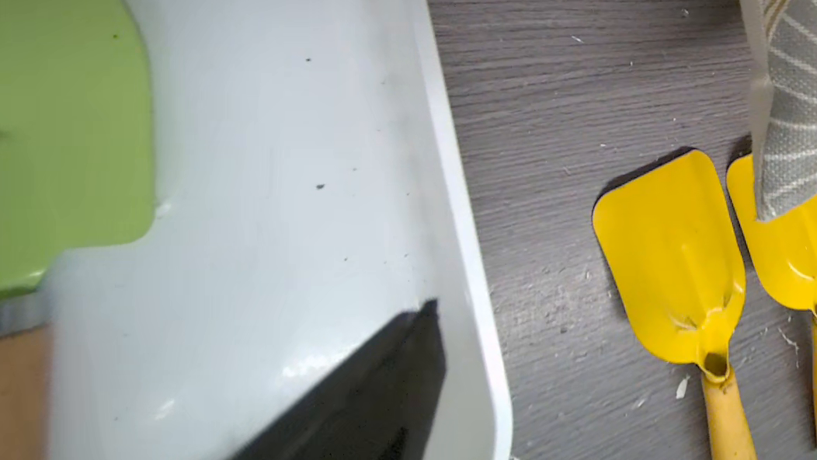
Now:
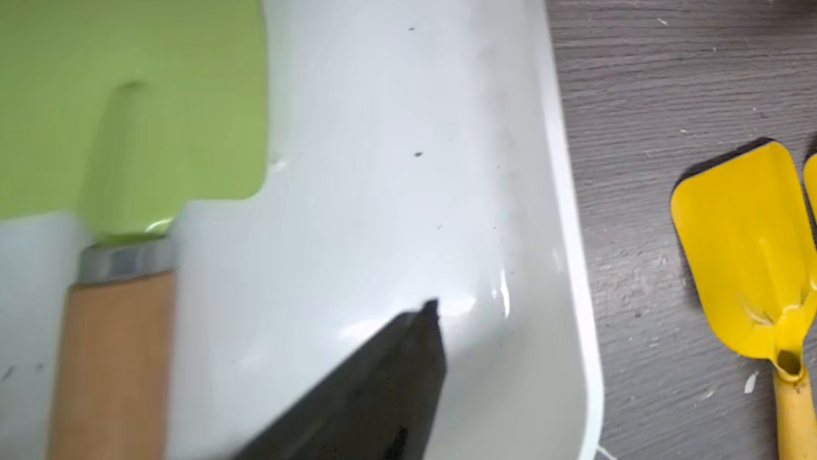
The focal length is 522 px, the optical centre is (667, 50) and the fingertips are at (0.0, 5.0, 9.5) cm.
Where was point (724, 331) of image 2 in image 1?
[650, 339]
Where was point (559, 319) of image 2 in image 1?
[467, 341]
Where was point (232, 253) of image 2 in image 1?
[114, 302]
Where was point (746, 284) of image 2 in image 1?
[670, 291]
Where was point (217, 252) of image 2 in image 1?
[97, 303]
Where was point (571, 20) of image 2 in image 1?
[481, 42]
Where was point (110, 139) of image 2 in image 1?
out of view
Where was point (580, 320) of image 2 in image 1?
[485, 341]
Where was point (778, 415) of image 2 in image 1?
[708, 417]
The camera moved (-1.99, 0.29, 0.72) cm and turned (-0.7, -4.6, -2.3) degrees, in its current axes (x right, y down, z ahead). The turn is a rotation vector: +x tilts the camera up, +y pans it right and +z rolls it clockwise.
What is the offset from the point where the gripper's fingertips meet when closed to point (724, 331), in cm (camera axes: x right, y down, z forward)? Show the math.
Same point in image 1: (650, 339)
Lens distortion: small
Corrected for the turn = (650, 339) rotated by (0.7, 4.6, 2.3) degrees = (681, 331)
Parallax in x = 681 - 724 = -43 px
Pixels from centre = 681 - 667 = 14 px
Depth = (focal length * move right - pixels from centre * move ahead) / parallax = (522 * (-1.99) - 14 * 0.72) / (-43) = (-1038.78 - 10.08) / (-43) = -1048.86 / (-43) = 24.4 cm
Right of the camera: about 2.7 cm
Down from the camera: about 12.3 cm
From the fingertips = (right, down, depth) - fingertips = (2.7, 12.3, 24.4) - (0.0, 5.0, 9.5) = (2.7, 7.3, 14.9) cm
Would the fingertips close on that exact spot? no
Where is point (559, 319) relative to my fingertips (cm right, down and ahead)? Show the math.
Same point in image 1: (467, 341)
Lens distortion: small
Corrected for the turn = (467, 341) rotated by (0.7, 4.6, 2.3) degrees = (504, 318)
Parallax in x = 504 - 559 = -55 px
Pixels from centre = 504 - 667 = -163 px
Depth = (focal length * move right - pixels from centre * move ahead) / parallax = (522 * (-1.99) - (-163) * 0.72) / (-55) = (-1038.78 - (-117.36)) / (-55) = -921.42 / (-55) = 16.8 cm
Right of the camera: about -3.5 cm
Down from the camera: about 8.1 cm
From the fingertips = (right, down, depth) - fingertips = (-3.5, 8.1, 16.8) - (0.0, 5.0, 9.5) = (-3.5, 3.1, 7.3) cm
Would the fingertips close on that exact spot? no
